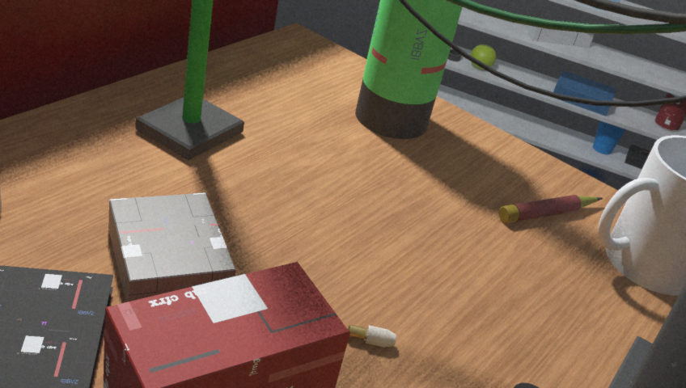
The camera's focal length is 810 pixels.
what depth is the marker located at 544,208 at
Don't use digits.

Twenty-nine inches

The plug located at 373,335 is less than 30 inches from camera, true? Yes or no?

Yes

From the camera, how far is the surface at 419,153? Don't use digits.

Thirty-one inches

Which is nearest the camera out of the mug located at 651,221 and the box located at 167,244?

The box

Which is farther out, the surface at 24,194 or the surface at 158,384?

The surface at 24,194

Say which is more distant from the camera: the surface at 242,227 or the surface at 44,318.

The surface at 242,227

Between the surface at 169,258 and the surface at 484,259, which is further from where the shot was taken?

The surface at 484,259

